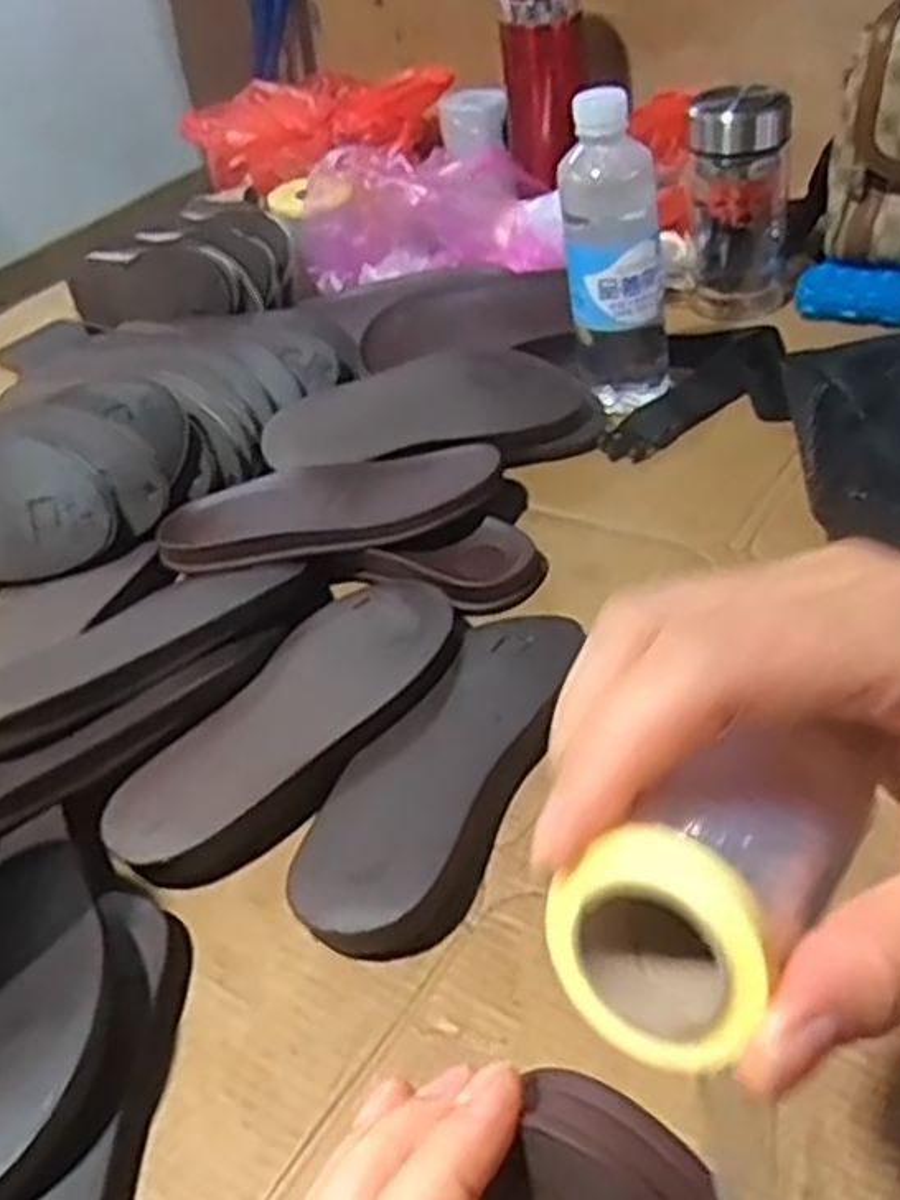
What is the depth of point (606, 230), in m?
0.655
